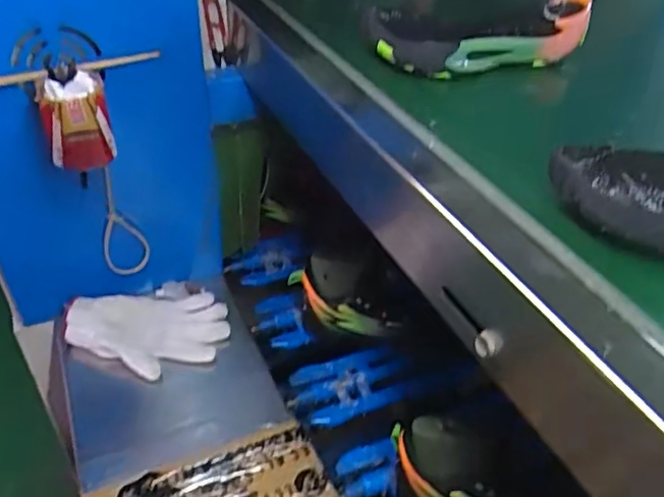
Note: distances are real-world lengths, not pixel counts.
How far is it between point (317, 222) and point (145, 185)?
26.6 centimetres

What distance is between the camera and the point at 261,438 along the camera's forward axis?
68.0cm

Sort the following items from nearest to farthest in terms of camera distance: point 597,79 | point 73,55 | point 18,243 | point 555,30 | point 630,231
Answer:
point 630,231
point 555,30
point 73,55
point 18,243
point 597,79

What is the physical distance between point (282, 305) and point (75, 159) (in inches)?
14.66

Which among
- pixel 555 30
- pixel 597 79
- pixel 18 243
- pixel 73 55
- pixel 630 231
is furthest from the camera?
pixel 597 79

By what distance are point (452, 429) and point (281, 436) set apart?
19.7cm

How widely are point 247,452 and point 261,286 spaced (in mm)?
323

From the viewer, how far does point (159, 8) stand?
2.279ft

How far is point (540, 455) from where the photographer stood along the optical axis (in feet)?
1.874

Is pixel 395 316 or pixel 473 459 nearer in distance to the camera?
pixel 473 459

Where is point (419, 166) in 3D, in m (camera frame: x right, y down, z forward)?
(0.064, -0.060, 0.442)

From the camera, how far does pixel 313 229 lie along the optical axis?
966 millimetres

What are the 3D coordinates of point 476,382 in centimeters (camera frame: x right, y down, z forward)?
(19.0, 17.6, 79.1)

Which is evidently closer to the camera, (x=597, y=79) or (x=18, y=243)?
(x=18, y=243)

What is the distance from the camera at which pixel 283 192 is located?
94.2 centimetres

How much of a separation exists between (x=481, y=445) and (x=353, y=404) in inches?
8.25

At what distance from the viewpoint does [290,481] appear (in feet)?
2.117

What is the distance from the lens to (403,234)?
0.674m

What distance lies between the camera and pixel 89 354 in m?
0.771

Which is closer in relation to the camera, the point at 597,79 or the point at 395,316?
the point at 395,316

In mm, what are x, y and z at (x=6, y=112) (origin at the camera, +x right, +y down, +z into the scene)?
(-350, -146, 647)

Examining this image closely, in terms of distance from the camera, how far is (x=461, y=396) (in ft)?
2.541

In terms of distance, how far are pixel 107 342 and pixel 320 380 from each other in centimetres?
27.4
